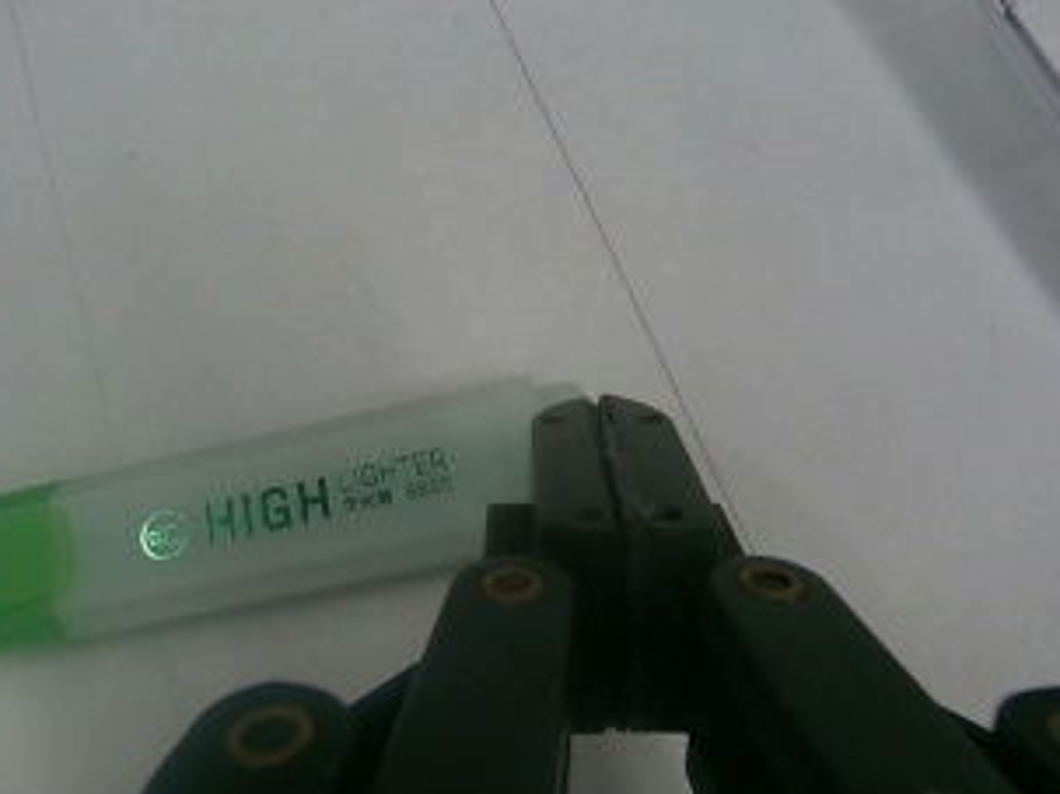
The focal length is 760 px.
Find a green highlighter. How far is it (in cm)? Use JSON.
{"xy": [341, 501], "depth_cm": 11.4}
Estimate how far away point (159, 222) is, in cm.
14.1
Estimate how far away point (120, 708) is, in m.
0.118
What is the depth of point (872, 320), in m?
0.129
